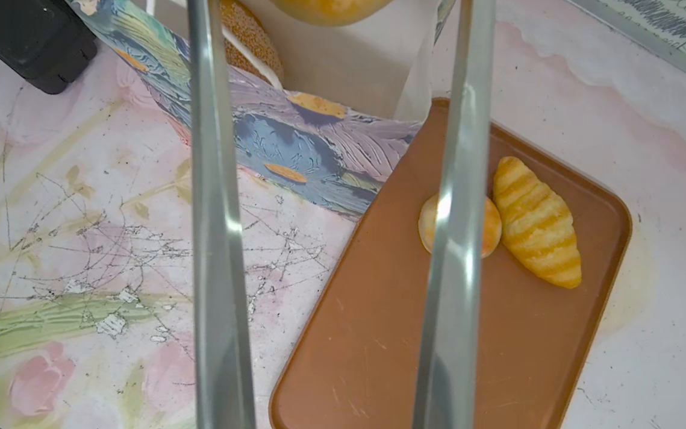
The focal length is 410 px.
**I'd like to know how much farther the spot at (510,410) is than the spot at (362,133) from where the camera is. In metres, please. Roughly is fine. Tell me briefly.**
Depth difference is 0.21 metres.

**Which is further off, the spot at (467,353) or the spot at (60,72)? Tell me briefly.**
I'd go with the spot at (60,72).

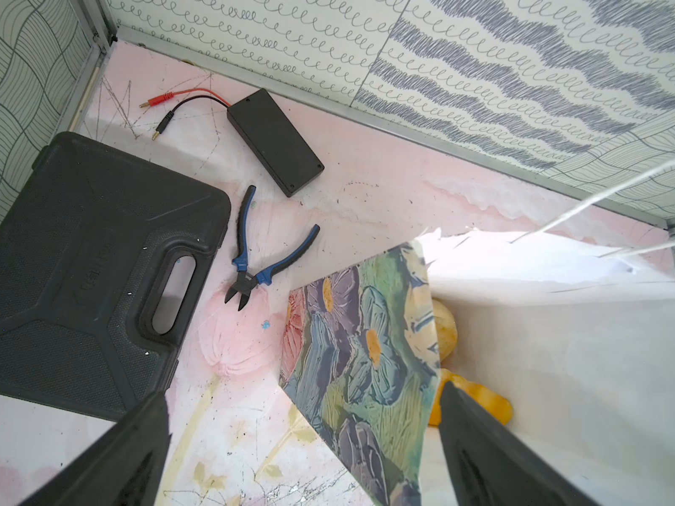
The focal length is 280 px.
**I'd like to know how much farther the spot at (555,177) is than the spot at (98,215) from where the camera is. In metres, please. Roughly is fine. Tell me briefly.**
Depth difference is 0.37 metres.

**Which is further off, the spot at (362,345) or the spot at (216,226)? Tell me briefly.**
I'd go with the spot at (216,226).

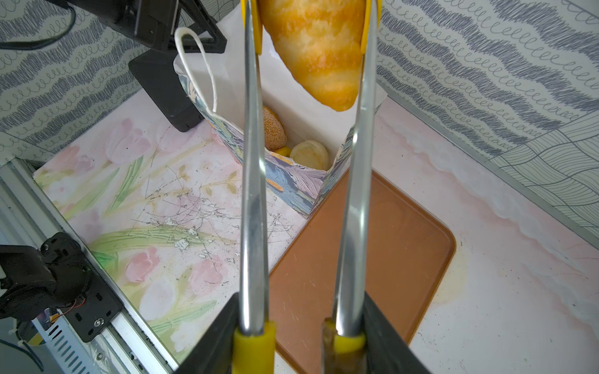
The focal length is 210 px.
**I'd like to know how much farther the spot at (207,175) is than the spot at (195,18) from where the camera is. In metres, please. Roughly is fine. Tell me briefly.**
Depth difference is 0.25 metres.

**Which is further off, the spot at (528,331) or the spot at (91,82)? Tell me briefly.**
I'd go with the spot at (91,82).

